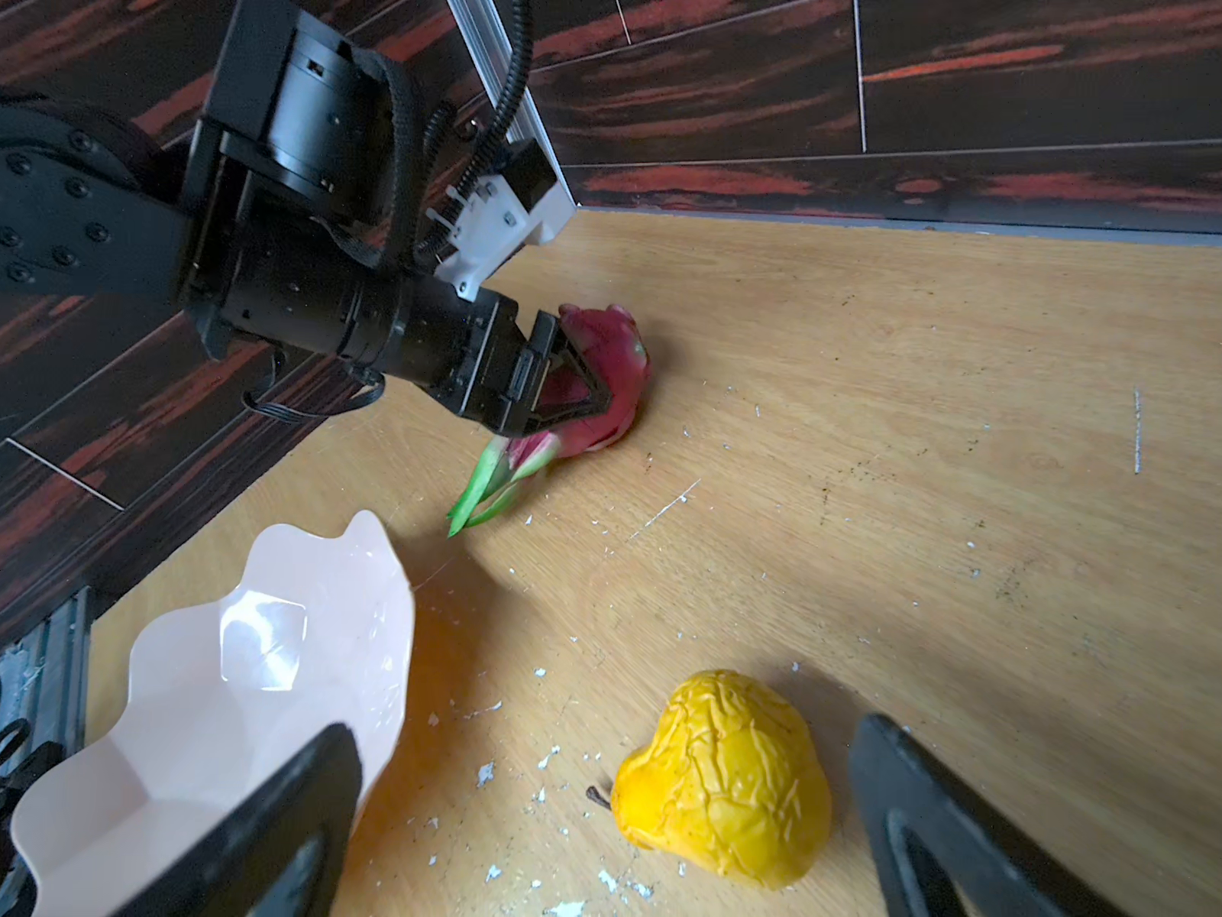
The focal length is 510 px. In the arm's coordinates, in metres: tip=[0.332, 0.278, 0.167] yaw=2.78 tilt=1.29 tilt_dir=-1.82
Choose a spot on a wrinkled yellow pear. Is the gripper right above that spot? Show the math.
Wrinkled yellow pear: pixel (725, 779)
Going straight down, the gripper lands at: (730, 872)
Offset right in the image ~ 0.005 m
Offset up in the image ~ 0.022 m
Image right, in the arm's axes = (cos(yaw), sin(yaw)) = (cos(2.78), sin(2.78)) = (-0.935, 0.354)
Image up, in the arm's axes = (-sin(yaw), cos(yaw)) = (-0.354, -0.935)
Move = offset right * image right + offset up * image up = 0.005 * (-0.935, 0.354) + 0.022 * (-0.354, -0.935) = (-0.012, -0.019) m
New position = tip + move = (0.332, 0.278) + (-0.012, -0.019) = (0.320, 0.259) m
Length of the move = sqrt((-0.012)**2 + (-0.019)**2) = 0.022 m
Lined up (within 0.02 m)? 0.022 >= 0.02, so no
